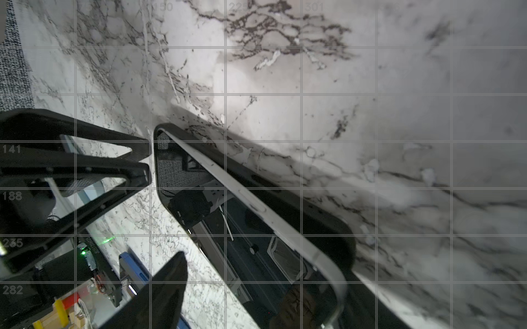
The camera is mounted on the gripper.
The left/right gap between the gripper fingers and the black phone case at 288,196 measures 1.8 cm to the right.
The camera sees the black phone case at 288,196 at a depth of 9.7 cm.
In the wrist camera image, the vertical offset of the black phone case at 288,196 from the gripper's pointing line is 2.7 cm up.
